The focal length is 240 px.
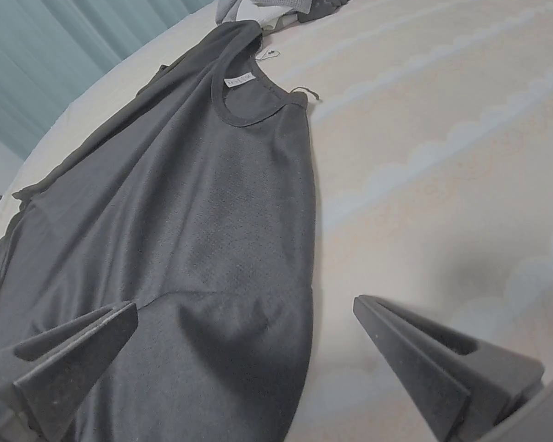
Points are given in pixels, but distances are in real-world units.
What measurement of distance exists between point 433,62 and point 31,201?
64.5 centimetres

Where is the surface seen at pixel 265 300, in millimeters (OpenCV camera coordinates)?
(-5, 36, 107)

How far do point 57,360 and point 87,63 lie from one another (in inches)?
75.90

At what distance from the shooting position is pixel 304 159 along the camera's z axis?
0.462 feet

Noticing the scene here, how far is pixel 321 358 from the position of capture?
90 millimetres

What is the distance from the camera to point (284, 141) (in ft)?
0.501

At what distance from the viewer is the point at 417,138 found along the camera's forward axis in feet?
0.403

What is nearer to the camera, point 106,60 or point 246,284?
point 246,284

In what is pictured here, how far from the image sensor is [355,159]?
132mm

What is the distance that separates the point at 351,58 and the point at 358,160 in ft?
0.393

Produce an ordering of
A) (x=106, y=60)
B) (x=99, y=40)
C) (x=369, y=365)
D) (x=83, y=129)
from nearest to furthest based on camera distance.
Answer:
(x=369, y=365) < (x=83, y=129) < (x=99, y=40) < (x=106, y=60)

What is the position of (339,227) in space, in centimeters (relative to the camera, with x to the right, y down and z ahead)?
(3.0, 0.4, 11.6)

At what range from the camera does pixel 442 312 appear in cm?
8.3

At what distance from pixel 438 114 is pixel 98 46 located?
1.848 metres

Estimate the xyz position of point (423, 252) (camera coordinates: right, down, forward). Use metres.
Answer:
(0.063, 0.015, 0.097)

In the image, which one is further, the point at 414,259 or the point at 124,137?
the point at 124,137

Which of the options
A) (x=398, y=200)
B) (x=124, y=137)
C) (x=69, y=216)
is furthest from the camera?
(x=124, y=137)

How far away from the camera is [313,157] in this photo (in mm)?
143

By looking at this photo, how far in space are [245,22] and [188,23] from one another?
67.6 centimetres

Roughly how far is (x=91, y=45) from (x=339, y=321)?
189.6 centimetres

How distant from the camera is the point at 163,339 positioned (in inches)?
4.42

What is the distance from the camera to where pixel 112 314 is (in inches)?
2.87

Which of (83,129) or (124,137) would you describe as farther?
(83,129)
